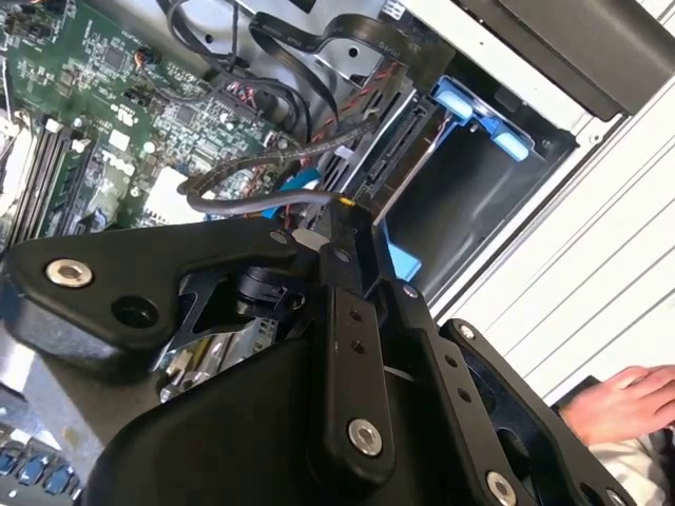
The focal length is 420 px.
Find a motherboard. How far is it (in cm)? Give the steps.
Pixel: (113, 144)
Edges: (25, 124), (270, 124)
Apparent size = 270 - 25 = 245 px
True size ≈ 18.9 cm
Distance = focal length · true size / apparent size = 420 · 18.9 / 245 = 32.4 cm
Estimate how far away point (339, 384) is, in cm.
7.6
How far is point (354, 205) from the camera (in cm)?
16.7
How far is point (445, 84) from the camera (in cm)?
17.3
